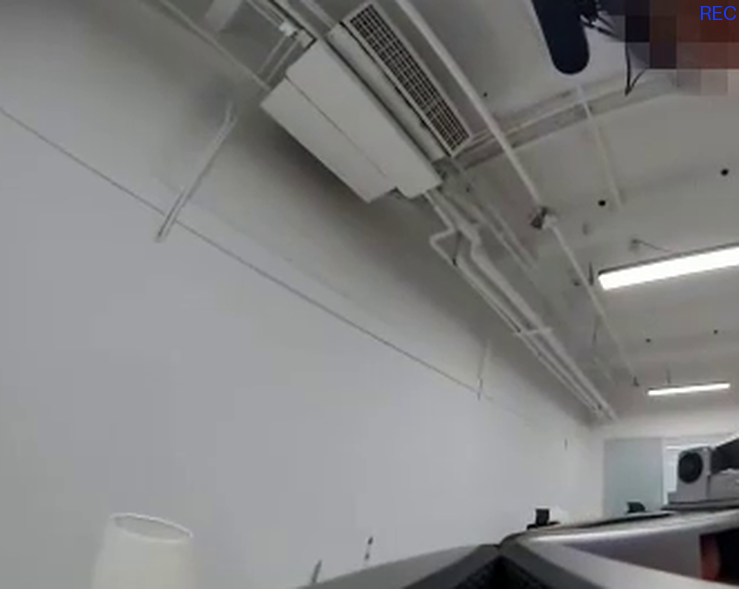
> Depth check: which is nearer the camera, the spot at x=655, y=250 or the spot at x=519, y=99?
spot at x=519, y=99
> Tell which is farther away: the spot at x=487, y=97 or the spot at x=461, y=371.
spot at x=461, y=371
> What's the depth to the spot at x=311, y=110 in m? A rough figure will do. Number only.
1.8
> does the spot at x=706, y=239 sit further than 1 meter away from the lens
yes
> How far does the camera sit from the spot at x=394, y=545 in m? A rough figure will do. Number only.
1.8
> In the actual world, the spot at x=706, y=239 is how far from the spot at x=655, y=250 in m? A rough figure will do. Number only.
0.5
